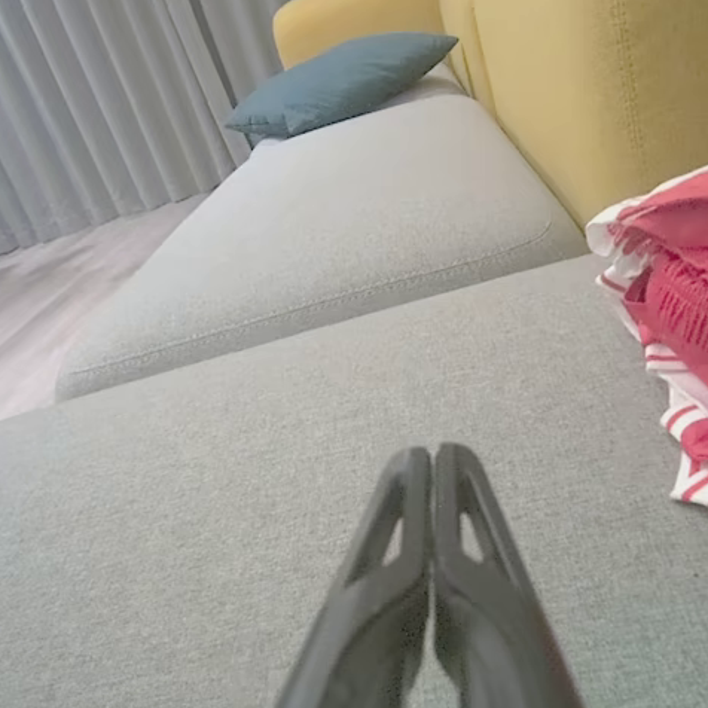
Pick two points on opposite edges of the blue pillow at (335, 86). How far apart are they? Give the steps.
True size ≈ 53.7 cm
Endpoints: (243, 132), (439, 35)
Apparent size = sqrt((439 - 243)^2 + (132 - 35)^2) = 219 px
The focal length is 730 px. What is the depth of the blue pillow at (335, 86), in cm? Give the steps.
Distance = focal length * true size / apparent size = 730 * 53.7 / 219 = 179.0 cm
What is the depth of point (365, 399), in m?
0.358
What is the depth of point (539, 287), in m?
0.438
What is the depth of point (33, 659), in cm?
26.6
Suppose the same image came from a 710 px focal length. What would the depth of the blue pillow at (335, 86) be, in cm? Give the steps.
Distance = focal length * true size / apparent size = 710 * 53.7 / 219 = 174.1 cm
